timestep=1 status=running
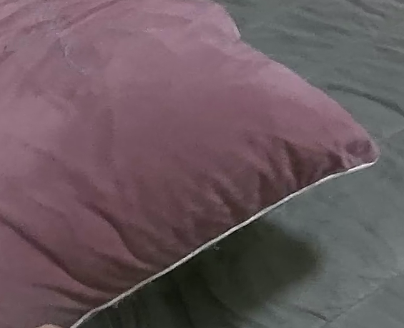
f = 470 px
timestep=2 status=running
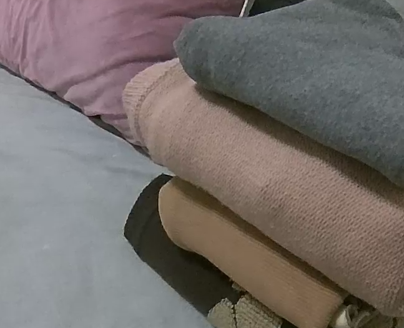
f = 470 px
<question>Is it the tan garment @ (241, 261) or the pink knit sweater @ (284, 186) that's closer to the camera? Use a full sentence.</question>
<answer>For the tan garment @ (241, 261) versus the pink knit sweater @ (284, 186), closer to the camera is the pink knit sweater.</answer>
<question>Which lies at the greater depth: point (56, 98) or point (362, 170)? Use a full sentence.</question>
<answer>Seen from the camera, of point (56, 98) and point (362, 170) the further one is point (56, 98).</answer>
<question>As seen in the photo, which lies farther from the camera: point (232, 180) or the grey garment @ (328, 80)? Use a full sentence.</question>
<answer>Checking point (232, 180) against the grey garment @ (328, 80), the farther from the camera turns out to be point (232, 180).</answer>
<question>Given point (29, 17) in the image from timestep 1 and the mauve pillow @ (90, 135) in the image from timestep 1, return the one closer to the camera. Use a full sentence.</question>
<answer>Of point (29, 17) in the image from timestep 1 and the mauve pillow @ (90, 135) in the image from timestep 1, the lower depth value goes to the mauve pillow @ (90, 135) in the image from timestep 1.</answer>
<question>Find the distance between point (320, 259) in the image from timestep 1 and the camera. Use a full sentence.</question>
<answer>Point (320, 259) in the image from timestep 1 sits 18.2 in from the camera.</answer>
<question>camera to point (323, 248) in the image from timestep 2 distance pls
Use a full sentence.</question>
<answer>Looking through the camera, point (323, 248) in the image from timestep 2 is about 9.4 in away.</answer>
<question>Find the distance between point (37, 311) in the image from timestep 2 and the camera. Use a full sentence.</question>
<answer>The camera sees point (37, 311) in the image from timestep 2 at a depth of 14.8 in.</answer>
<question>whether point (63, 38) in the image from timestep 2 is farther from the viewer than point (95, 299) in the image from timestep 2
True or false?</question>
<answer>True</answer>
